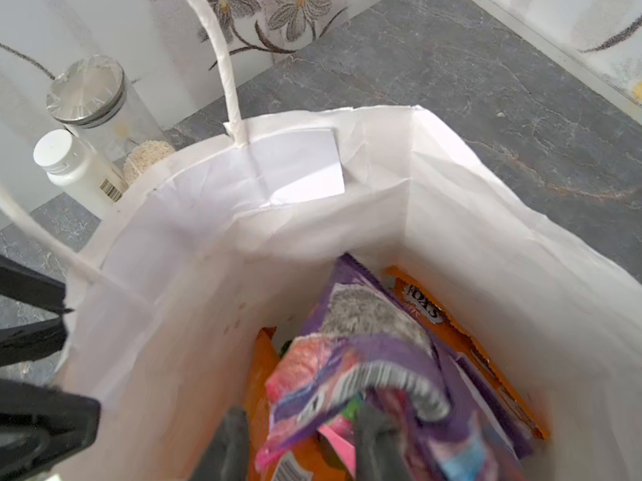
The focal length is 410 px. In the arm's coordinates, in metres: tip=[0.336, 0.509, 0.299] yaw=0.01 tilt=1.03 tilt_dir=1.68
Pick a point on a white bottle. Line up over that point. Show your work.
White bottle: pixel (75, 168)
Spot straight below the gripper: (353, 459)
Offset right in the picture: about -0.246 m
Offset up in the picture: about 0.229 m
Picture right, in the arm's axes = (cos(yaw), sin(yaw)) = (cos(0.01), sin(0.01)) = (1.000, 0.010)
Picture up, in the arm's axes = (-sin(yaw), cos(yaw)) = (-0.010, 1.000)
Move = offset right * picture right + offset up * picture up = -0.246 * (1.000, 0.010) + 0.229 * (-0.010, 1.000) = (-0.248, 0.227) m
New position = tip + move = (0.336, 0.509) + (-0.248, 0.227) = (0.088, 0.736) m
Length of the move = sqrt((-0.248)^2 + 0.227^2) = 0.336 m
Already lined up (within 0.02 m)? 0.336 >= 0.02, so no
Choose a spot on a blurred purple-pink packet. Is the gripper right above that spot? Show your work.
Blurred purple-pink packet: pixel (354, 371)
Spot straight below the gripper: (353, 459)
Offset right in the picture: about 0.013 m
Offset up in the picture: about 0.025 m
Picture right, in the arm's axes = (cos(yaw), sin(yaw)) = (cos(0.01), sin(0.01)) = (1.000, 0.010)
Picture up, in the arm's axes = (-sin(yaw), cos(yaw)) = (-0.010, 1.000)
Move = offset right * picture right + offset up * picture up = 0.013 * (1.000, 0.010) + 0.025 * (-0.010, 1.000) = (0.013, 0.025) m
New position = tip + move = (0.336, 0.509) + (0.013, 0.025) = (0.349, 0.534) m
Length of the move = sqrt(0.013^2 + 0.025^2) = 0.028 m
Lined up (within 0.02 m)? 0.028 >= 0.02, so no
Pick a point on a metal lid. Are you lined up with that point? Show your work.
Metal lid: pixel (91, 98)
Spot straight below the gripper: (353, 459)
Offset right in the picture: about -0.192 m
Offset up in the picture: about 0.244 m
Picture right, in the arm's axes = (cos(yaw), sin(yaw)) = (cos(0.01), sin(0.01)) = (1.000, 0.010)
Picture up, in the arm's axes = (-sin(yaw), cos(yaw)) = (-0.010, 1.000)
Move = offset right * picture right + offset up * picture up = -0.192 * (1.000, 0.010) + 0.244 * (-0.010, 1.000) = (-0.194, 0.242) m
New position = tip + move = (0.336, 0.509) + (-0.194, 0.242) = (0.142, 0.751) m
Length of the move = sqrt((-0.194)^2 + 0.242^2) = 0.310 m
Lined up (within 0.02 m)? 0.310 >= 0.02, so no
